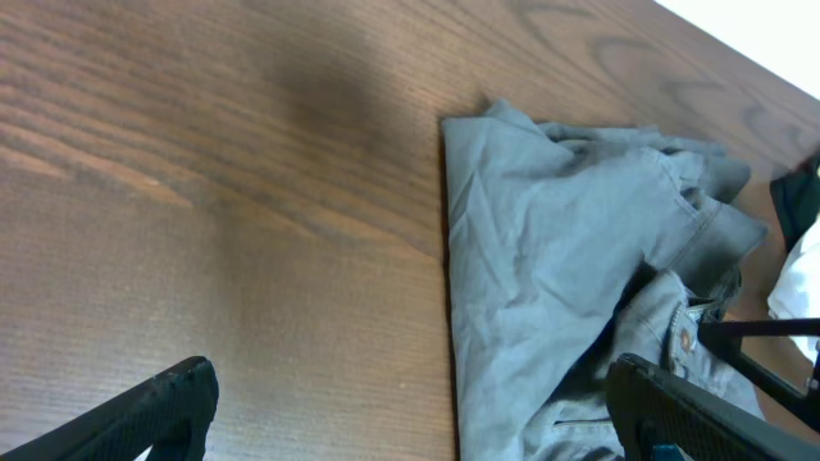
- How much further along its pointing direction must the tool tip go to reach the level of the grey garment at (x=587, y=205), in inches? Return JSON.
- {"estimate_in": 9.7}
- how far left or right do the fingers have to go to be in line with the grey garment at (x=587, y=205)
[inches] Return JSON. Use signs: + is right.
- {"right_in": 5.7}
